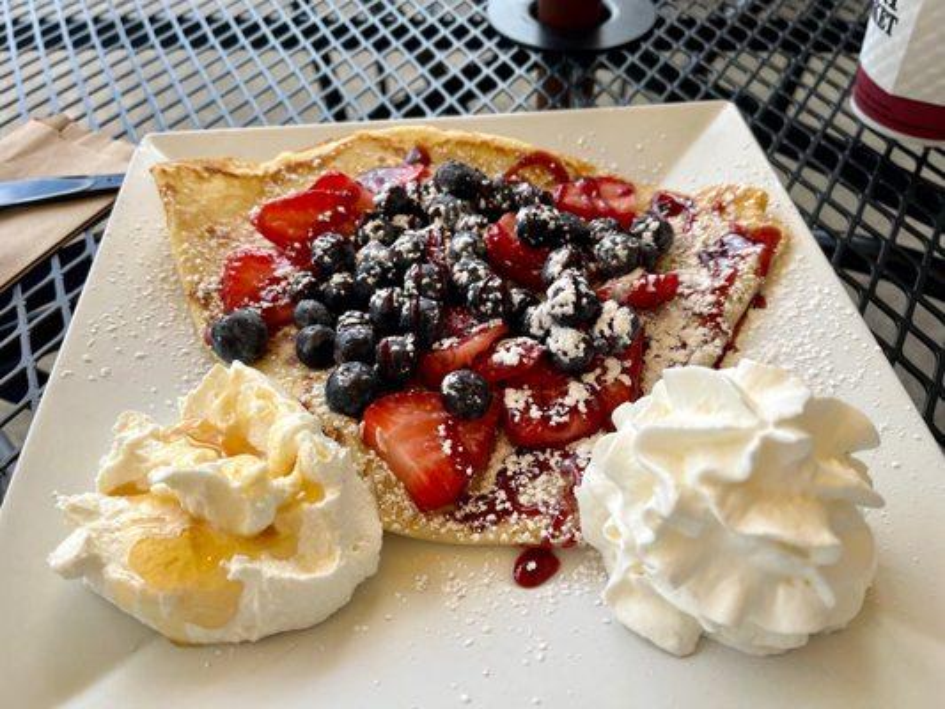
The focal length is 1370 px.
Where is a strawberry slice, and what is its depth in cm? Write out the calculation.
Location: (428, 445)
Edges: (367, 408), (474, 474)
Apparent size = √((474 - 367)² + (474 - 408)²) = 126 px
Actual size ≈ 3.8 cm
Distance from the camera = focal length · actual size / apparent size = 1370 · 3.8 / 126 = 41.3 cm
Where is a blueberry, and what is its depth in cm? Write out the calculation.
Location: (545, 225)
Edges: (516, 222), (577, 229)
Apparent size = √((577 - 516)² + (229 - 222)²) = 61 px
Actual size ≈ 2.0 cm
Distance from the camera = focal length · actual size / apparent size = 1370 · 2.0 / 61 = 44.9 cm
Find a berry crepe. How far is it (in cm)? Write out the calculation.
Location: (461, 307)
Edges: (179, 275), (733, 339)
Apparent size = √((733 - 179)² + (339 - 275)²) = 558 px
Actual size ≈ 18.4 cm
Distance from the camera = focal length · actual size / apparent size = 1370 · 18.4 / 558 = 45.2 cm
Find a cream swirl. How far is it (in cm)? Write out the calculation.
Location: (224, 518)
Edges: (50, 557), (373, 500)
Apparent size = √((373 - 50)² + (557 - 500)²) = 328 px
Actual size ≈ 9.1 cm
Distance from the camera = focal length · actual size / apparent size = 1370 · 9.1 / 328 = 38.0 cm
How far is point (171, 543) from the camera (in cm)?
37.5
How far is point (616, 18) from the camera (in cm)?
61.1
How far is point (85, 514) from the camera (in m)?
0.38
